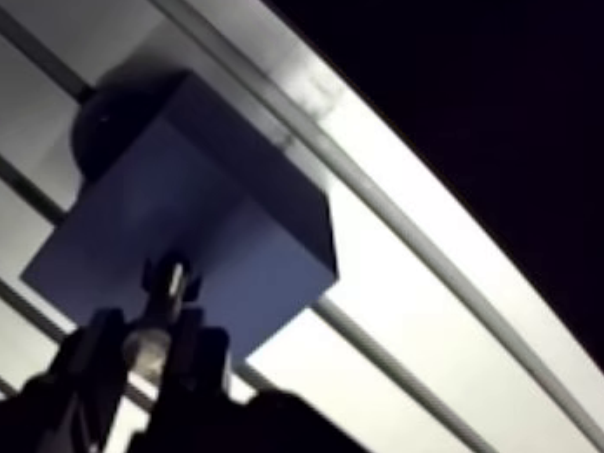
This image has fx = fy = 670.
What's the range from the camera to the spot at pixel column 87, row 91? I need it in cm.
25.7 cm
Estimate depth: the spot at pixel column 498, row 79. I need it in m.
0.975 m
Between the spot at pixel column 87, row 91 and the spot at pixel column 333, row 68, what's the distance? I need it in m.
0.099 m
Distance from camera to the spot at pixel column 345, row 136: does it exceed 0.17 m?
Yes
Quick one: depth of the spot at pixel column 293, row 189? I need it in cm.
23.8 cm
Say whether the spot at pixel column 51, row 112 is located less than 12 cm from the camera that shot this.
No
